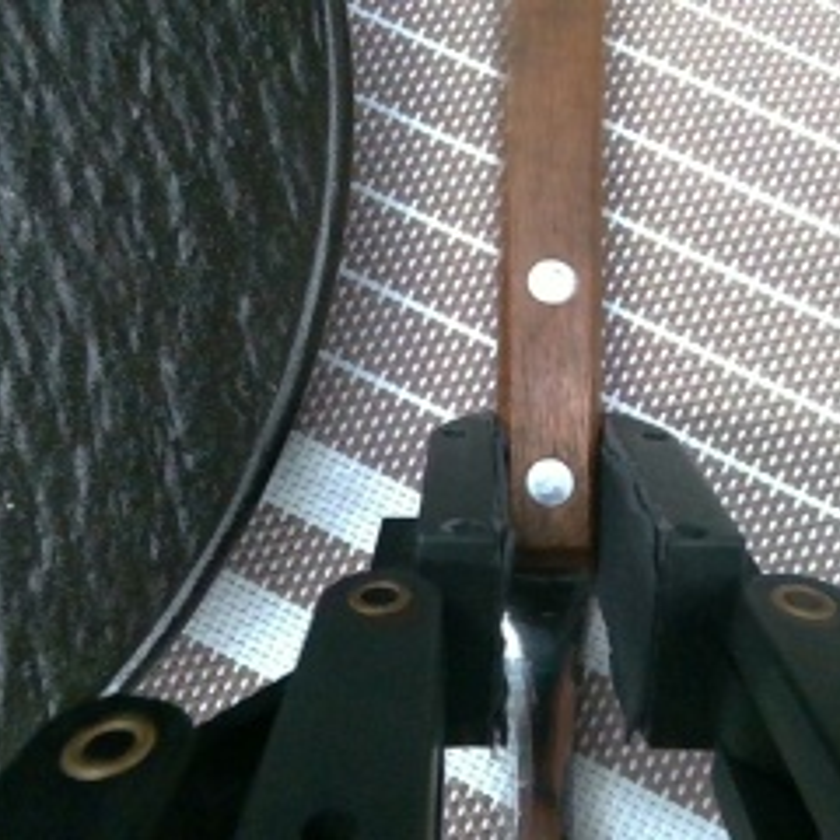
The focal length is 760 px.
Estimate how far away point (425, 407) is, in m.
0.117
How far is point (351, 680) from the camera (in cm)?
5.7
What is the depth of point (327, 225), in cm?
9.5
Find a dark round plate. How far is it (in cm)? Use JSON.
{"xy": [43, 176], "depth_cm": 11.0}
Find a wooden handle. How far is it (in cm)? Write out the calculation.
Position in the image: (558, 68)
Edges: (503, 284), (601, 285)
Size in the image = √((601 - 503)² + (285 - 284)²) = 98 px
True size ≈ 1.2 cm
Distance = focal length · true size / size in the image = 760 · 1.2 / 98 = 9.3 cm
